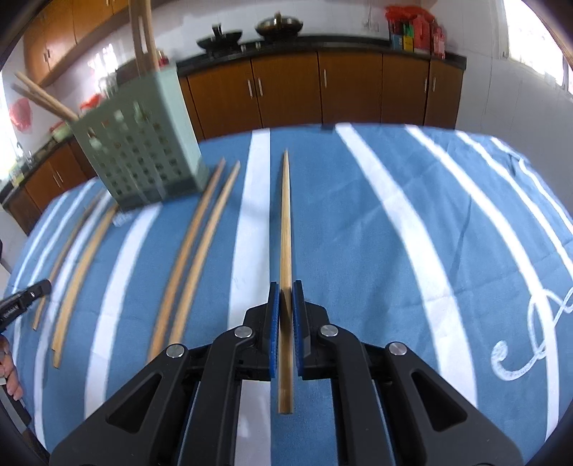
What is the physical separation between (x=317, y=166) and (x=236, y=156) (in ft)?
0.371

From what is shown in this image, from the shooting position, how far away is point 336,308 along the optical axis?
133 mm

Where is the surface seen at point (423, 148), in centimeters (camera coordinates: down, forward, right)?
(-12.4, 26.4, 20.2)

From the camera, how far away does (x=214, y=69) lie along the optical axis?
0.950 m

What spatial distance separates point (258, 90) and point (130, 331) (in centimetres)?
131.6

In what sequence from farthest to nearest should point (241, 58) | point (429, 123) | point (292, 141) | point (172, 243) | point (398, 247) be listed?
point (429, 123), point (241, 58), point (292, 141), point (172, 243), point (398, 247)

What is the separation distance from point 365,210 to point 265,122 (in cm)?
126.2

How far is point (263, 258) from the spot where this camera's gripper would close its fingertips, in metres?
0.044

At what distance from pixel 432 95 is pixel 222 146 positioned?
5.333 ft

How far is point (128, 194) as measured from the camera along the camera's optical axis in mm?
218

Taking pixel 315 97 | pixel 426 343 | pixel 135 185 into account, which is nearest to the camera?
pixel 426 343

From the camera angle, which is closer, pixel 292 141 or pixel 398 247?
pixel 398 247

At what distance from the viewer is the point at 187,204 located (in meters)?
0.224

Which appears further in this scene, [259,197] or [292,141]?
[292,141]

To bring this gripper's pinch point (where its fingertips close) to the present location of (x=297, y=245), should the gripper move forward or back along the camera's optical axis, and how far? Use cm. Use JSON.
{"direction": "forward", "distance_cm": 4.1}

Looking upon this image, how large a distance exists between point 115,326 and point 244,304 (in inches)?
4.72

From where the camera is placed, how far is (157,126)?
168 mm

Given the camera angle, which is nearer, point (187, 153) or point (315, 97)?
point (187, 153)

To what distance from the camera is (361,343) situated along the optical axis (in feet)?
0.219

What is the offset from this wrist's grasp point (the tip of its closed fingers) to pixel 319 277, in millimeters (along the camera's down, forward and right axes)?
(-5, 20, 21)

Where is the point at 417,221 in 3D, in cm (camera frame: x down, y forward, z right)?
(-1.0, 17.2, 11.5)

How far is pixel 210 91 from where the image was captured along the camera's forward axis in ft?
3.433

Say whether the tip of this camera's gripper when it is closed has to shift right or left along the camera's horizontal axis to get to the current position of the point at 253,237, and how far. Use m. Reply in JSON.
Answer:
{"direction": "left", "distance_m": 0.028}

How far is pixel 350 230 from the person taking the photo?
0.572 ft

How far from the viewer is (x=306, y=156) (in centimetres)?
26.2

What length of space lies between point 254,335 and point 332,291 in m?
0.080

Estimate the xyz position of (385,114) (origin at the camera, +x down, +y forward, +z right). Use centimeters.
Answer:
(-80.5, 123.9, 66.9)
